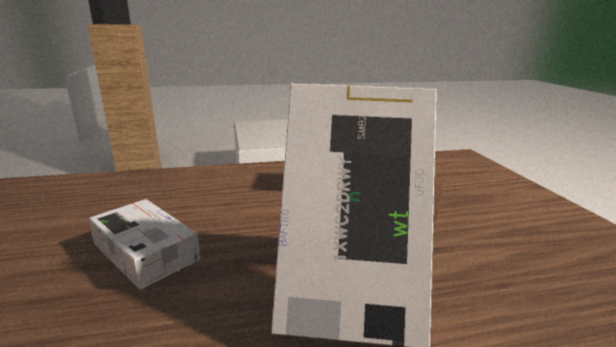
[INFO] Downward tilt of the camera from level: 23°
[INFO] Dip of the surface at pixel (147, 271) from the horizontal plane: 90°
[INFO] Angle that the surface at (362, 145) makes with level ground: 60°
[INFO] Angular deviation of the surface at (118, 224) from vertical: 90°
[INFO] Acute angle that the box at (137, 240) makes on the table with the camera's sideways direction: 42°
